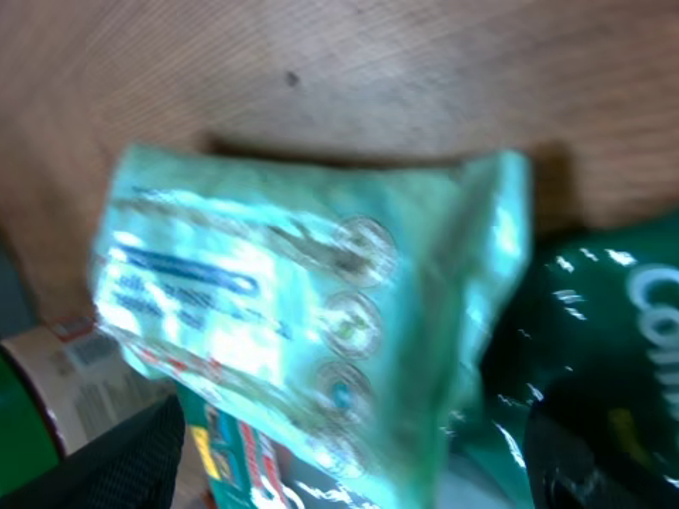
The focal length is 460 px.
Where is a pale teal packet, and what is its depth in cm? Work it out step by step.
Pixel: (287, 297)
Opposite edges: (309, 465), (314, 168)
Size in the image = sqrt((314 - 309)^2 + (465 - 168)^2) = 297 px
Physical size: about 6.9 cm
Distance = focal length * physical size / size in the image = 460 * 6.9 / 297 = 10.7 cm
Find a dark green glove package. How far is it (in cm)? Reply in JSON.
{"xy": [669, 341], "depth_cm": 8.1}
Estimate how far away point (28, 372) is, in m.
0.179
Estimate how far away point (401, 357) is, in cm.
9.1
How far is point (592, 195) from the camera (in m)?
0.090
